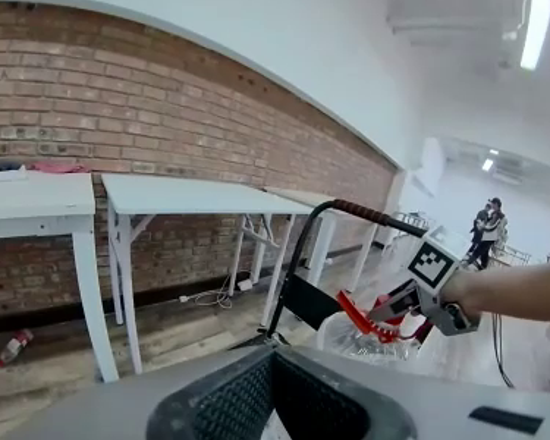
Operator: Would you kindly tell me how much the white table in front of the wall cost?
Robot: I can't tell the table's price from a photo.
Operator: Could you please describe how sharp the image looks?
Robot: The image looks somewhat soft, with little fine detail in the distance.
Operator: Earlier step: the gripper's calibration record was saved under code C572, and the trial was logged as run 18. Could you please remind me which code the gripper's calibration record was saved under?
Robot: The calibration record was saved under code C572.
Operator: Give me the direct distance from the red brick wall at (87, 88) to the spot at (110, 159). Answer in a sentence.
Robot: Taking depth into account, the red brick wall at (87, 88) and the spot at (110, 159) are 31.7 cm apart.
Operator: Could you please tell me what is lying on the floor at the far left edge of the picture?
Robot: A plastic bottle
